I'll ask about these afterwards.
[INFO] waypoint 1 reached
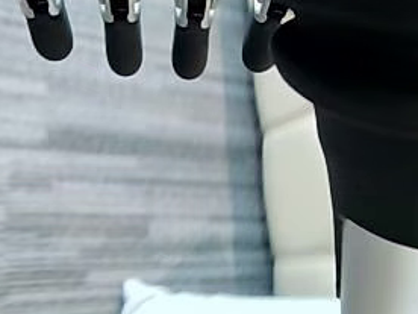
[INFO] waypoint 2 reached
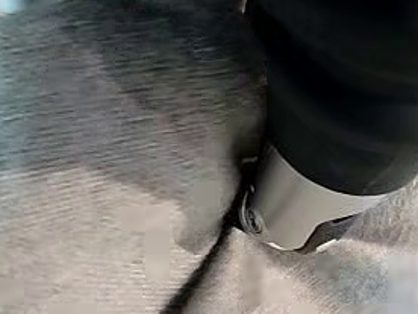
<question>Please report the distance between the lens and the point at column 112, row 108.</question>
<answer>Around 73 millimetres</answer>
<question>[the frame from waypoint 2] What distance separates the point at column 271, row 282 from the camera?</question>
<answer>Around 97 millimetres</answer>
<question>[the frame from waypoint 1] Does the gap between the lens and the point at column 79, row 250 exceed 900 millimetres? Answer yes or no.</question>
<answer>No</answer>
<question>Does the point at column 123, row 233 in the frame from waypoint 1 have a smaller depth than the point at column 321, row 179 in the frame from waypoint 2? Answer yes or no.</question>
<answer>No</answer>
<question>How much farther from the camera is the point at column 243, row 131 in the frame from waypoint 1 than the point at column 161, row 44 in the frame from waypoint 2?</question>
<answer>721 millimetres</answer>
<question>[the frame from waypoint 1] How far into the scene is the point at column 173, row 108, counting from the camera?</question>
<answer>Around 731 millimetres</answer>
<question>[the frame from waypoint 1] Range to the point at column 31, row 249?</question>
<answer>Around 567 millimetres</answer>
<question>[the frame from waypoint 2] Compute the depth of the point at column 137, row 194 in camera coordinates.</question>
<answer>Around 74 millimetres</answer>
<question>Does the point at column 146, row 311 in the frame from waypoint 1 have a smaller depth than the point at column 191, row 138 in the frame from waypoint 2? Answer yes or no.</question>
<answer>No</answer>
